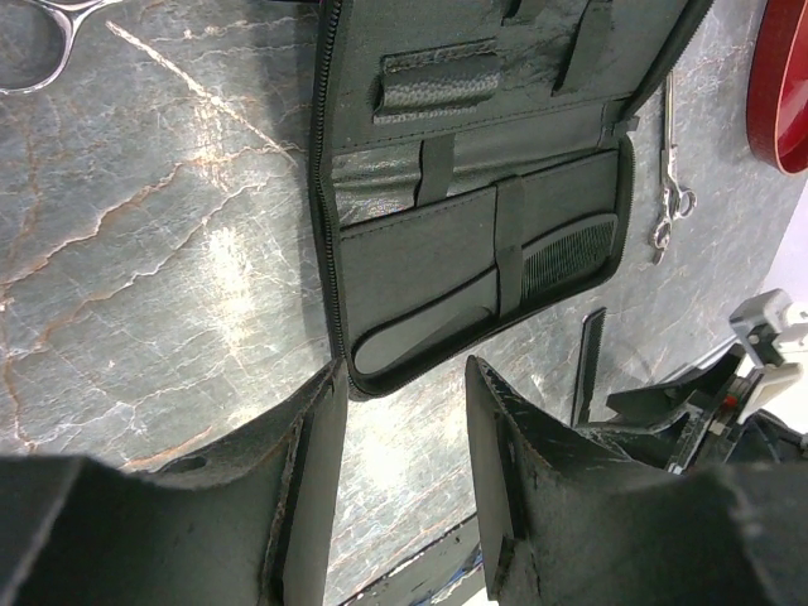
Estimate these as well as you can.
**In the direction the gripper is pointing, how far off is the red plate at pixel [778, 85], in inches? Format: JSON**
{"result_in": 11.5}

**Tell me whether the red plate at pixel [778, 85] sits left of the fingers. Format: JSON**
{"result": false}

